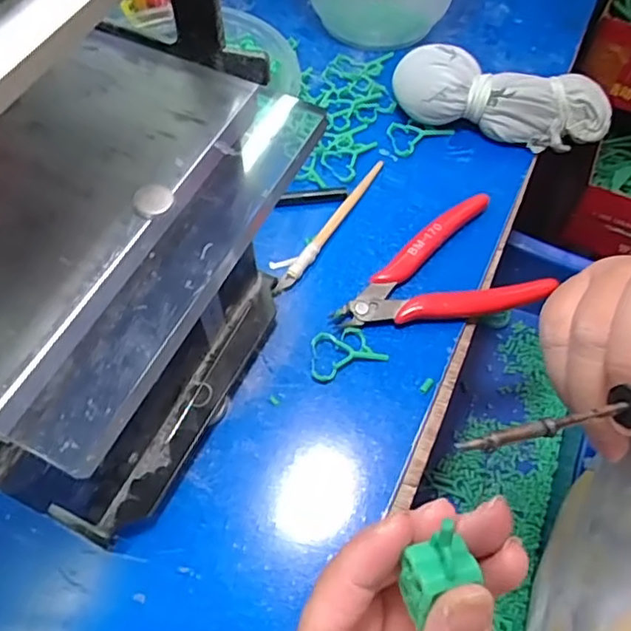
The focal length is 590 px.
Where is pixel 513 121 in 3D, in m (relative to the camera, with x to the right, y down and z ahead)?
(0.125, -0.122, 0.371)

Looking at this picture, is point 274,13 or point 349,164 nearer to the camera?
point 349,164

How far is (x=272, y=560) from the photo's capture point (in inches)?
10.54

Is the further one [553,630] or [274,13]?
[274,13]

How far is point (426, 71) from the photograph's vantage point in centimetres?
36.6

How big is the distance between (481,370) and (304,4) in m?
0.315

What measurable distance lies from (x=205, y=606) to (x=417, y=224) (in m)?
0.236

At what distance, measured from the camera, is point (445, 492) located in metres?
0.423

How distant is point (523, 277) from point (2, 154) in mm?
376

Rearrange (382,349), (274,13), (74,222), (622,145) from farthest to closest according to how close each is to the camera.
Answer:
(622,145)
(274,13)
(382,349)
(74,222)

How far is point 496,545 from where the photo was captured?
0.570ft

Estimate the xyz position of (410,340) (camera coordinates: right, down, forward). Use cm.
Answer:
(5.2, 1.4, 32.2)

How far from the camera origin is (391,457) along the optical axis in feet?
0.953

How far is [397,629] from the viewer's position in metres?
0.192

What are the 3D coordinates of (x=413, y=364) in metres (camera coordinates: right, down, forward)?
(0.052, 0.026, 0.315)

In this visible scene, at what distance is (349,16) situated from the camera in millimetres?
426

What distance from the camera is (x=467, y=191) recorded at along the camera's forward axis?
0.369 m

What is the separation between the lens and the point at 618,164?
70.8 centimetres

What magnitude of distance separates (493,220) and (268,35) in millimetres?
180

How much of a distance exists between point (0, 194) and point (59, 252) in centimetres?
3.0

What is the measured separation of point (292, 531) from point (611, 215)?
0.527 metres

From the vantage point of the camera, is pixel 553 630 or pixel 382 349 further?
pixel 382 349

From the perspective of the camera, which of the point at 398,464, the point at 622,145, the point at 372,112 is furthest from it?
the point at 622,145
